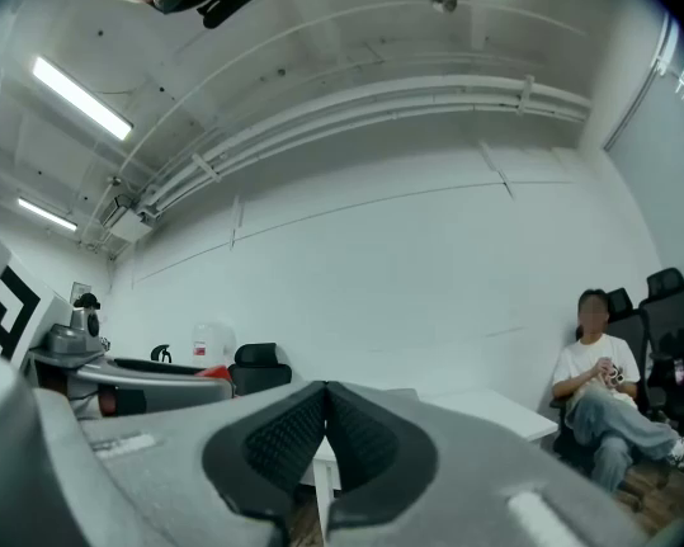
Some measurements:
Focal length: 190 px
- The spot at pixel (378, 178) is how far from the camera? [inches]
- 61 inches from the camera.
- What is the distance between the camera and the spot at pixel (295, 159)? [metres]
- Looks like 1.90 metres.
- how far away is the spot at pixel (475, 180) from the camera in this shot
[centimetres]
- The camera is 133 centimetres from the spot at pixel (475, 180).
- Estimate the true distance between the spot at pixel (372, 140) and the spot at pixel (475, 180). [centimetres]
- 104 centimetres or so.
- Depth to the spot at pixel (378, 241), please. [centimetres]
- Close to 135 centimetres.
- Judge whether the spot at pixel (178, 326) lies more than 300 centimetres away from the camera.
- no
